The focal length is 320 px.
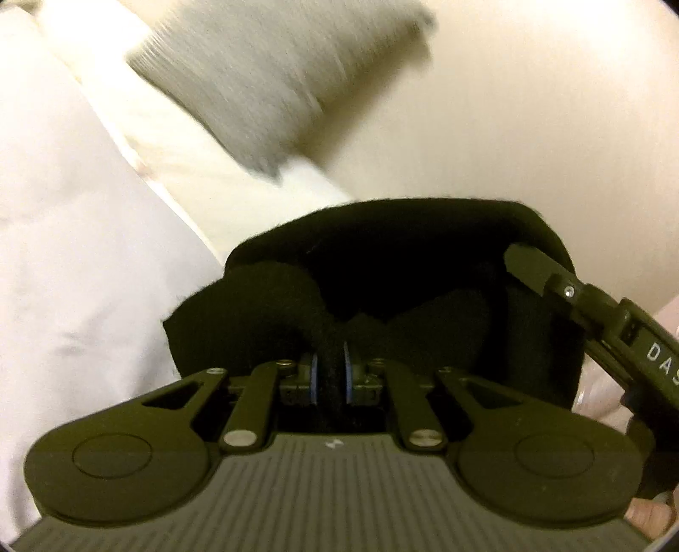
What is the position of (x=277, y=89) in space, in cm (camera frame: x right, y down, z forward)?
(-10.6, -33.8, 50.2)

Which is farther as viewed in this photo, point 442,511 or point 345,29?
point 345,29

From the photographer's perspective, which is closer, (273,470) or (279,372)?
(273,470)

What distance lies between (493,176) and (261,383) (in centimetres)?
69.0

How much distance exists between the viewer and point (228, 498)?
4.4cm

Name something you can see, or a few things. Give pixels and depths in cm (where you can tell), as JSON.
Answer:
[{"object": "white bed", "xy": [76, 254], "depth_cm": 36.0}, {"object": "black fuzzy garment", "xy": [403, 276]}]

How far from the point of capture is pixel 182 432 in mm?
60

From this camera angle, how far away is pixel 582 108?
0.46 m

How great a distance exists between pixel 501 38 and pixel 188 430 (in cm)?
76.5

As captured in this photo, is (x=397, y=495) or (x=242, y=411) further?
(x=242, y=411)

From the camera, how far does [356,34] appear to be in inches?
18.58

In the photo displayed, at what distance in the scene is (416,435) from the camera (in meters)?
0.06

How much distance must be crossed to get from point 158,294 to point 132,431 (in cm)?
42.7

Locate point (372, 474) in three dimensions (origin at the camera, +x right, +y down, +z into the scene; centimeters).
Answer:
(0.7, 3.9, 5.2)

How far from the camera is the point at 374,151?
0.68m

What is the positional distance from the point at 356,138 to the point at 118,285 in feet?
1.89

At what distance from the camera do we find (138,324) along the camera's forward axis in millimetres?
382

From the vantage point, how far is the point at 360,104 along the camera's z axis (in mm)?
638
